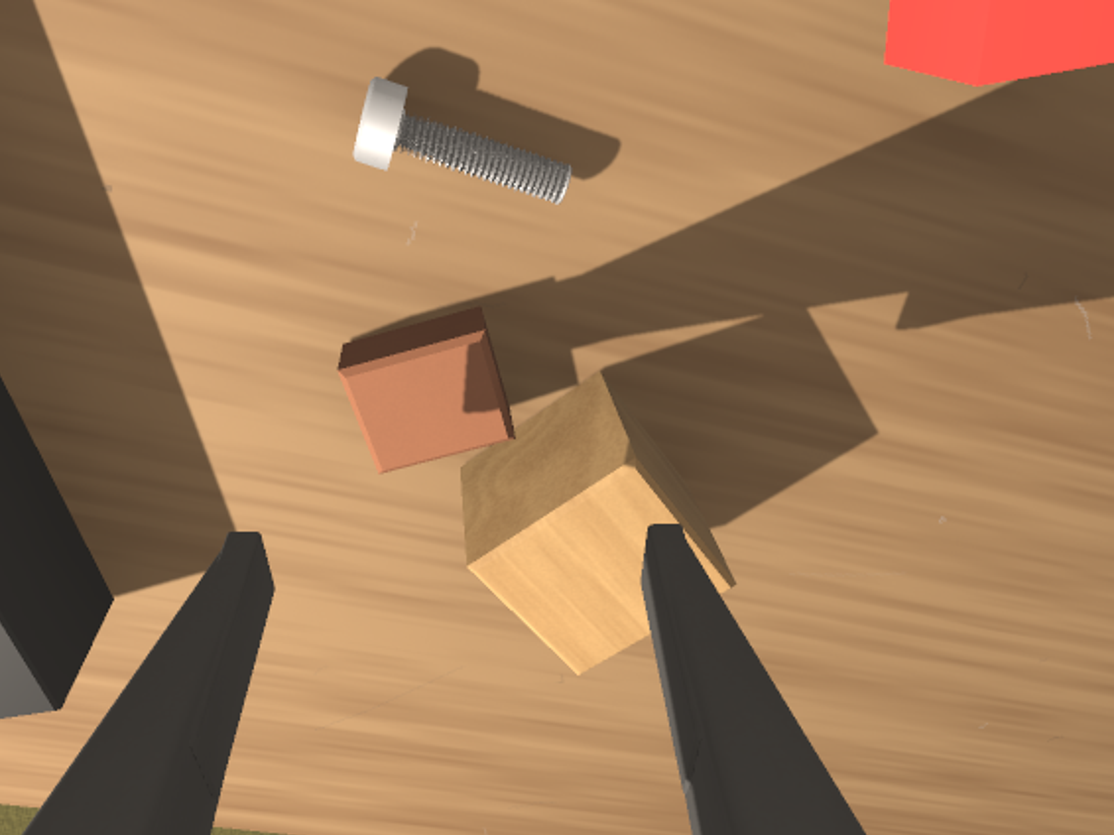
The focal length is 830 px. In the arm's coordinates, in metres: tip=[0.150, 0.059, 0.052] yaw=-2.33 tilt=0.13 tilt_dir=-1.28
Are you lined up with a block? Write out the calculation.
Block: pixel (428, 390)
Spot straight below the gripper: (449, 437)
Error right in the picture ≈ -0.004 m
Error up in the picture ≈ 0.011 m
Picture right, in the arm's axes = (cos(yaw), sin(yaw)) = (cos(-2.33), sin(-2.33)) = (-0.688, -0.725)
Picture up, in the arm's axes = (-sin(yaw), cos(yaw)) = (0.725, -0.688)
Move = error right · picture right + error up · picture up = -0.004 · (-0.688, -0.725) + 0.011 · (0.725, -0.688) = (0.011, -0.005) m
Target = tip + move = (0.150, 0.059) + (0.011, -0.005) = (0.161, 0.054) m
Length of the move = √(0.011² + (-0.005)²) = 0.012 m
Lined up (within 0.02 m)? 0.012 < 0.02, so yes
